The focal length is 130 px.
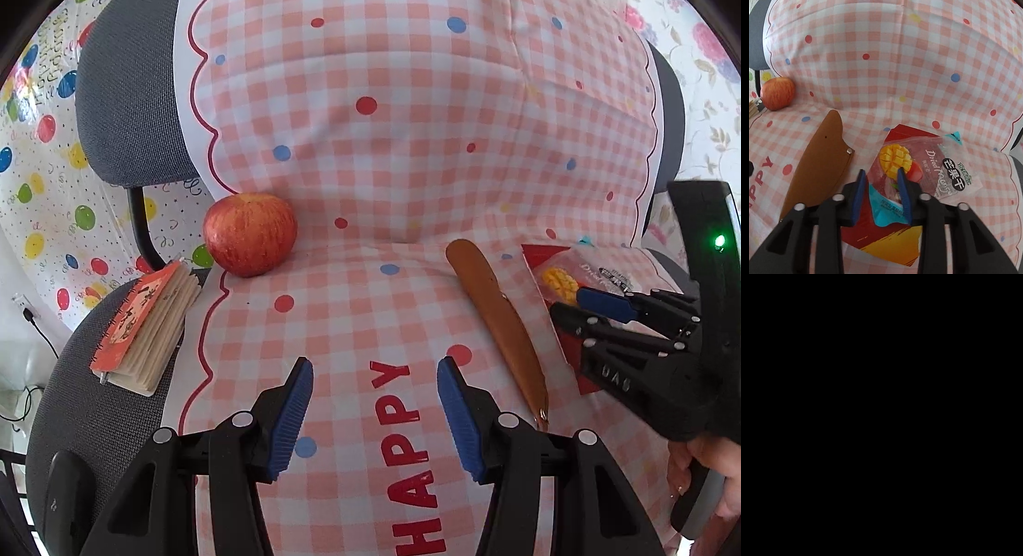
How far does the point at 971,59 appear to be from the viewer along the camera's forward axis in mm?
130

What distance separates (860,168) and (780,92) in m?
0.21

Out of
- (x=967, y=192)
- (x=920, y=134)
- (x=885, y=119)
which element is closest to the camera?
(x=967, y=192)

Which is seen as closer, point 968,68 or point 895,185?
point 895,185

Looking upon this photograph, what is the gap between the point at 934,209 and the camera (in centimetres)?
6.1

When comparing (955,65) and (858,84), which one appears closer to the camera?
(955,65)

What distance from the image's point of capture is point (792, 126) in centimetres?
16.0

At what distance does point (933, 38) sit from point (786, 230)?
0.23 m

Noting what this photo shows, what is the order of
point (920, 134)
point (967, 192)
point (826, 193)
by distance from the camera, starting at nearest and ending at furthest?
point (826, 193) < point (967, 192) < point (920, 134)

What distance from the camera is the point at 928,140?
16.6cm

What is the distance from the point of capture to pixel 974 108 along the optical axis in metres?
0.19

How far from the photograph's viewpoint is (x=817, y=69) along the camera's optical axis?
16.8cm

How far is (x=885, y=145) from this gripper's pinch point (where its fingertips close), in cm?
3.9

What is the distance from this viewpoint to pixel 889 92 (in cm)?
20.0

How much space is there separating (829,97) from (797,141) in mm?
98

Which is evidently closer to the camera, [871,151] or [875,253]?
[875,253]

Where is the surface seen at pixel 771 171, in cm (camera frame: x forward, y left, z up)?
(10.6, 13.8, -3.9)

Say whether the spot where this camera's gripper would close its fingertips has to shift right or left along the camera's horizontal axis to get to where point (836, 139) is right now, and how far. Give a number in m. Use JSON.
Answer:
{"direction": "left", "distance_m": 0.051}

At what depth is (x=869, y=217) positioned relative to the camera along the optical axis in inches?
3.62

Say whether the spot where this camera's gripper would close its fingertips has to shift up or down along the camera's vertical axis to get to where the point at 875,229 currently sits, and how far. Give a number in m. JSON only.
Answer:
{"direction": "down", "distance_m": 0.032}

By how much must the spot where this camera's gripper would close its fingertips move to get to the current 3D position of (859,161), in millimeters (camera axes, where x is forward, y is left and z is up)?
(25, 28, 13)

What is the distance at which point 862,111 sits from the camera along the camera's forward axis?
0.22 meters

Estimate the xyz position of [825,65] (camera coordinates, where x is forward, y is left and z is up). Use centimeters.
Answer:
(15.9, 8.9, 11.0)

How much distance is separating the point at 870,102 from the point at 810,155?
13.5cm

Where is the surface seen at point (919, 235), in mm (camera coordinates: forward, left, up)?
(81, -29, -80)

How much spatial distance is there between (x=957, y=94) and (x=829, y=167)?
205 mm

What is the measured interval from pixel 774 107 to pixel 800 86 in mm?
69
